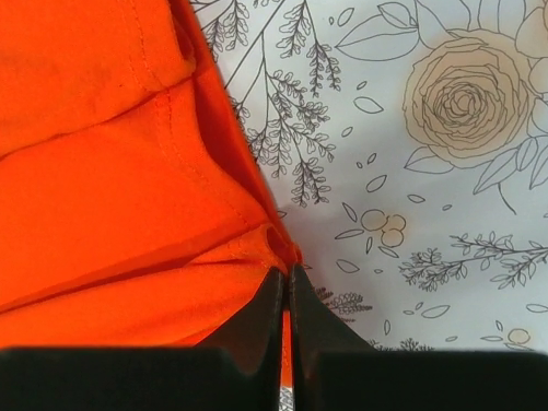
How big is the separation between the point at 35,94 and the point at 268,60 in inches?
3.61

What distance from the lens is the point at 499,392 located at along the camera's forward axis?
3.1 centimetres

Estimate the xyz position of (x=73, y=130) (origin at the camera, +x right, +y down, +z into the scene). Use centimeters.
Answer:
(-7.9, -2.9, 17.2)

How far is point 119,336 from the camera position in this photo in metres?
0.211

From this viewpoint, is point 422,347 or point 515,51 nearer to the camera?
point 515,51

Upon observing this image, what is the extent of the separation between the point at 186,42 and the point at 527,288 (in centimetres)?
14.8

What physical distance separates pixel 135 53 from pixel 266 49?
0.147ft

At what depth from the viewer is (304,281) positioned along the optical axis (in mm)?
126

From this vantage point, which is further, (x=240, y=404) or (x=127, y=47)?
(x=127, y=47)

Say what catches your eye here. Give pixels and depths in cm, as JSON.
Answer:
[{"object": "cloth", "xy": [73, 172], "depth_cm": 19.1}]

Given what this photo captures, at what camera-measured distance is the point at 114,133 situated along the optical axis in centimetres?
16.9

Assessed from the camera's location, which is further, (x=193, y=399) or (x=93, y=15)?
(x=93, y=15)

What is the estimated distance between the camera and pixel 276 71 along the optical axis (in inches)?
5.88

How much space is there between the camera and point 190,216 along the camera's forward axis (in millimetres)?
181

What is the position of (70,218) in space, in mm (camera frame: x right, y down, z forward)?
(-94, 6, 201)

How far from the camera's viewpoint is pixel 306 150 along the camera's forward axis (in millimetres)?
156

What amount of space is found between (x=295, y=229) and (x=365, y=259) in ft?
0.098

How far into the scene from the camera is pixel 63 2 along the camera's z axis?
15.6 centimetres
